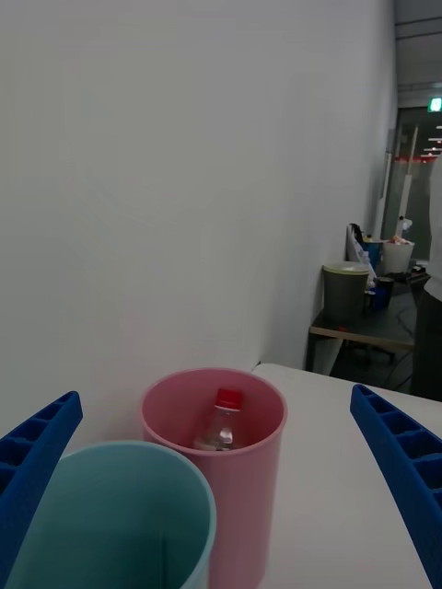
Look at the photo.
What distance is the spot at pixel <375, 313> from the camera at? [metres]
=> around 1.735 m
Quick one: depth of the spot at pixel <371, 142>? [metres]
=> around 2.707 m
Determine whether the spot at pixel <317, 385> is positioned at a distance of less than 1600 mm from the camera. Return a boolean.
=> true
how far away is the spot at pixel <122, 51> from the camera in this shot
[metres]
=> around 0.382 m
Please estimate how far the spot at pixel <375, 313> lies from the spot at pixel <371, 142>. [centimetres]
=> around 162.8 cm
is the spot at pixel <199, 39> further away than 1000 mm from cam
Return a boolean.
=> false
